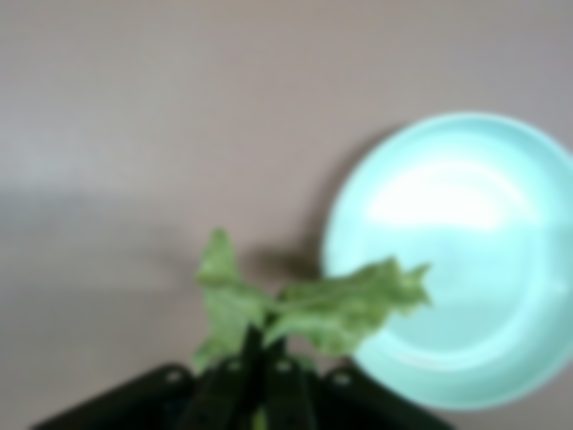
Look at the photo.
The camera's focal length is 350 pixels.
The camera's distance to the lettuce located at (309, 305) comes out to 15.6 cm.
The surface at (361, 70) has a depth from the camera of 23.2 cm.
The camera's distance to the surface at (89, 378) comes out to 22.5 cm.
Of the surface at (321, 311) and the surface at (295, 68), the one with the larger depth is the surface at (295, 68).
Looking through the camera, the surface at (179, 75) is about 22.1 cm away.
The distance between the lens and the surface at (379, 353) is 22.9 cm.
